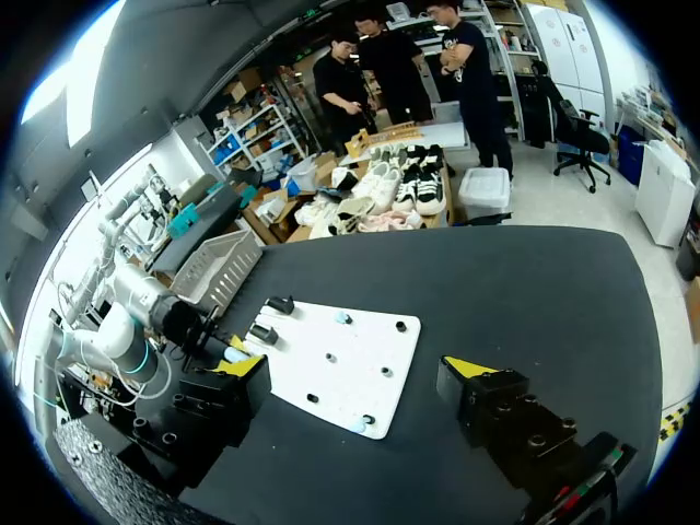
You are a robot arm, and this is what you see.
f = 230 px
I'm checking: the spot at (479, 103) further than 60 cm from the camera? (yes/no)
yes
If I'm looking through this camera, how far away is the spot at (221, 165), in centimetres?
about 392.2 cm
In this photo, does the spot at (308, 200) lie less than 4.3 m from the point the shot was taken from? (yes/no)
yes
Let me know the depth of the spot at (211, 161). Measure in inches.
about 153.6 in
